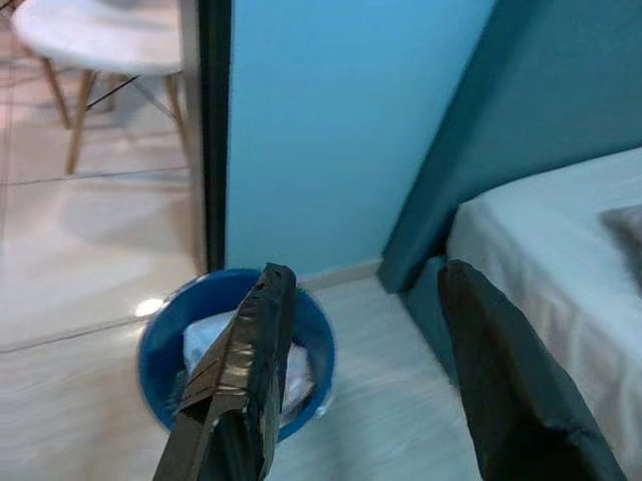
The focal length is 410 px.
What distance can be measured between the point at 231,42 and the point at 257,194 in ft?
0.933

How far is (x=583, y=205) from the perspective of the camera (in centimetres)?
81.1

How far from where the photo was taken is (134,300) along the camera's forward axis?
0.929 m

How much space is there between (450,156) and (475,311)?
2.444 ft

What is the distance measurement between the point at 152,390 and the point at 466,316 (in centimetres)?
60.0

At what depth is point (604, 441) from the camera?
0.061 meters

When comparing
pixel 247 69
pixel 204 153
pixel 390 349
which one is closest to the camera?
pixel 247 69

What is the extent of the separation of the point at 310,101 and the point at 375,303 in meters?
0.602

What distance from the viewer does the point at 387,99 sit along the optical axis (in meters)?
0.677

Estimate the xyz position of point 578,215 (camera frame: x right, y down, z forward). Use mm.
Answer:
(488, -44, 785)

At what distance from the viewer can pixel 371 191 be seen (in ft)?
2.814

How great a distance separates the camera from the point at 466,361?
0.087m

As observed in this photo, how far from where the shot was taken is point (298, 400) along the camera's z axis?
26.45 inches

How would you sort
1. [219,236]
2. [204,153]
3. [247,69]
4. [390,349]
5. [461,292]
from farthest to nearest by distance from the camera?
[390,349] > [219,236] > [204,153] > [247,69] > [461,292]

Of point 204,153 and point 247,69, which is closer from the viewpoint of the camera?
point 247,69

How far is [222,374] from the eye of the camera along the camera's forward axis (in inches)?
2.61

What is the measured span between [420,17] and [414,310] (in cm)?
66.7

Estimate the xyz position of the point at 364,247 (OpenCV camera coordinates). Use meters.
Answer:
(0.098, 0.020, 1.021)

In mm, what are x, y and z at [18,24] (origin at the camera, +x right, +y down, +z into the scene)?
(-664, -464, 884)

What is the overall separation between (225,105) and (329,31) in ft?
0.579

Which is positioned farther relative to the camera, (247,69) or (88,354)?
(88,354)

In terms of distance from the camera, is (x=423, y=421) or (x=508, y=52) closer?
(x=508, y=52)

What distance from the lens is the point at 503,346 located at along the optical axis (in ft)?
0.240
